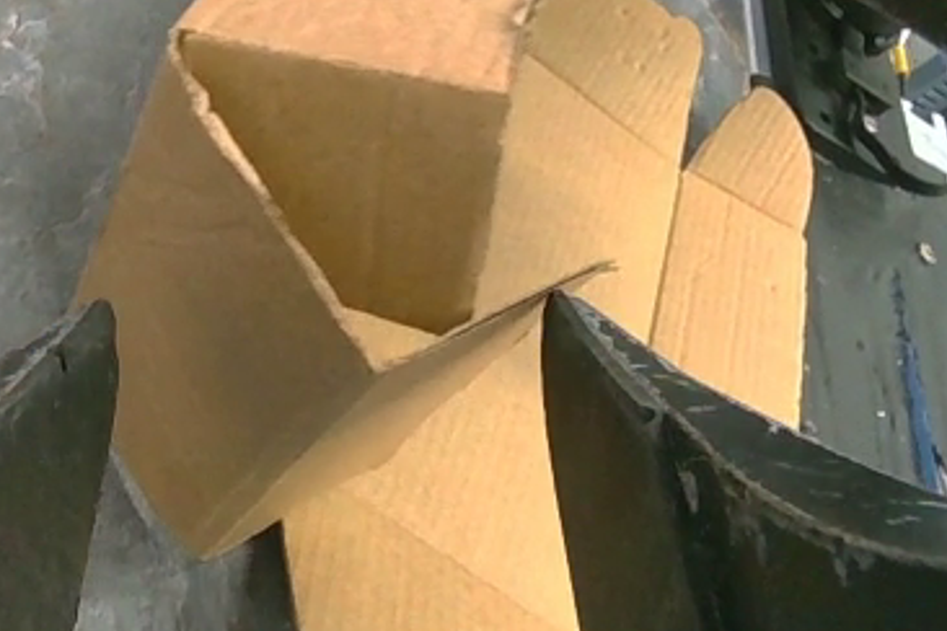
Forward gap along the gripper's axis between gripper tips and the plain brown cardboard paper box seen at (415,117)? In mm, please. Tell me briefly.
11 mm more.

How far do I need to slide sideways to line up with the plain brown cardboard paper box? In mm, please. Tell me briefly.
Roughly 12 mm to the right.

